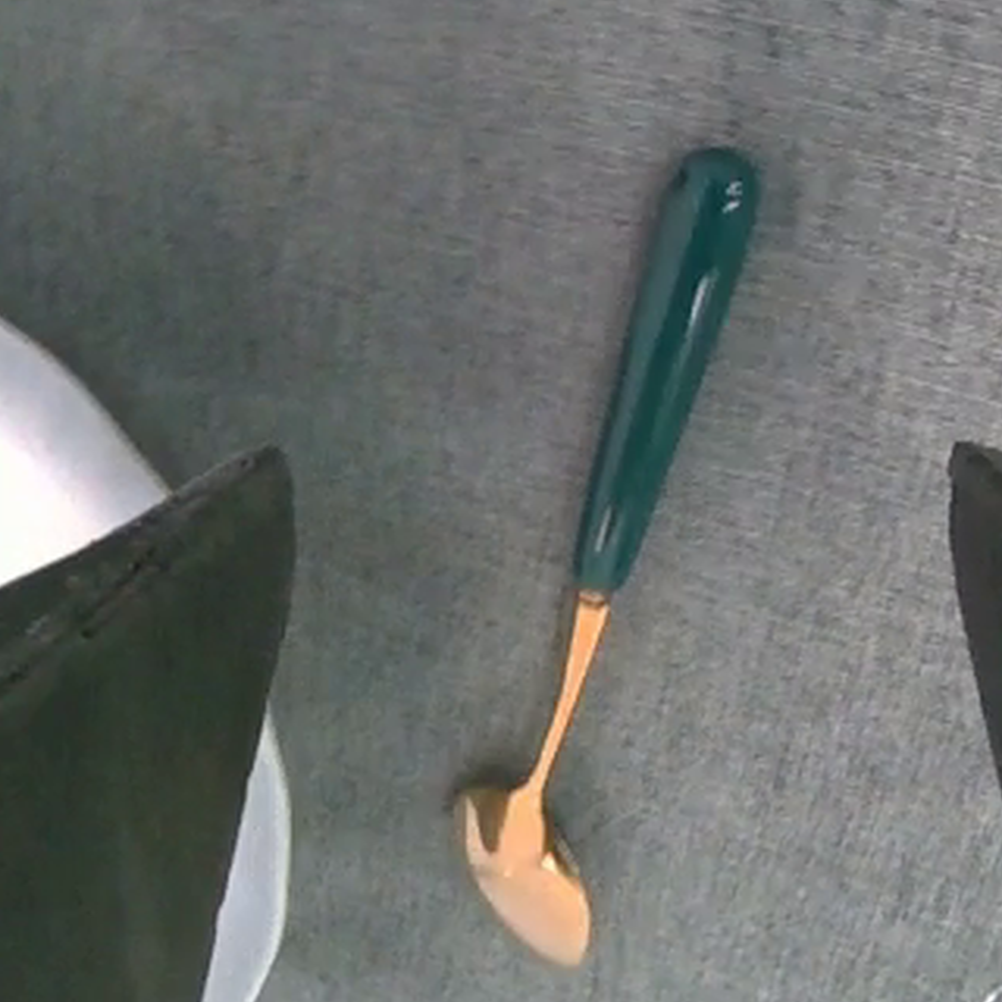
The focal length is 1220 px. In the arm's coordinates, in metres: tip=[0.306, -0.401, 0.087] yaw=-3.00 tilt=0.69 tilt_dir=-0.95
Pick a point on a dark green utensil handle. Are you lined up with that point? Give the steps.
Dark green utensil handle: at (709, 201)
Where the gripper would land if it went straight down: (763, 336)
Gap right in the picture ≈ -0.007 m
Gap up in the picture ≈ 0.024 m
Picture right, in the arm's axes = (cos(yaw), sin(yaw)) = (cos(-3.00), sin(-3.00)) = (-0.990, -0.141)
Picture up, in the arm's axes = (-sin(yaw), cos(yaw)) = (0.141, -0.990)
Move = gap right · picture right + gap up · picture up = -0.007 · (-0.990, -0.141) + 0.024 · (0.141, -0.990) = (0.010, -0.023) m
Goal = tip + move = (0.306, -0.401) + (0.010, -0.023) = (0.316, -0.424) m
Distance to move = √(0.010² + (-0.023)²) = 0.025 m
Lined up (within 0.02 m)? 0.025 ≥ 0.02, so no
